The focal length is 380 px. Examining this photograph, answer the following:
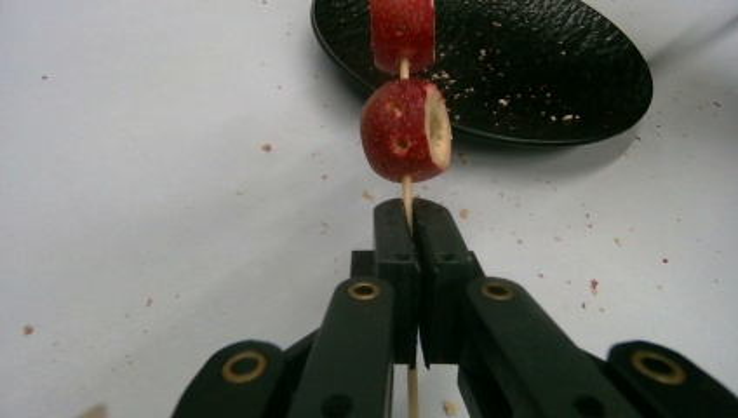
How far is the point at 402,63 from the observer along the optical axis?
9.9 cm

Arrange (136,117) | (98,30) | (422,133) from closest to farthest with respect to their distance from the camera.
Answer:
(422,133) → (136,117) → (98,30)

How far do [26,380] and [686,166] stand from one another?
0.305m

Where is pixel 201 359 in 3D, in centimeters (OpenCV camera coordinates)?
(-5.3, 4.8, 11.9)

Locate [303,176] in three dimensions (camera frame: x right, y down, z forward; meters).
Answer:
(-0.029, -0.014, 0.170)

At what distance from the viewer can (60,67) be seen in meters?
0.195

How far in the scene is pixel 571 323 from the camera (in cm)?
14.2

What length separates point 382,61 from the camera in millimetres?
103

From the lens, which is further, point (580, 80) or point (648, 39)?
point (648, 39)

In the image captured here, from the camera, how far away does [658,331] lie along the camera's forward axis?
0.475 ft

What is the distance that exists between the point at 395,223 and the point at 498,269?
8.0cm

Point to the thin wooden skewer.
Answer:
(406,194)

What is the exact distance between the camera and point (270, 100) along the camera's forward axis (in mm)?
200

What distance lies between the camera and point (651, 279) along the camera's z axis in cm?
15.9

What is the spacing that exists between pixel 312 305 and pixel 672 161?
215 millimetres

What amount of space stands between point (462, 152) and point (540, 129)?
38 mm

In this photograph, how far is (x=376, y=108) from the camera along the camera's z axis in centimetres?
8.6

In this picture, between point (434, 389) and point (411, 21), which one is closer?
point (411, 21)
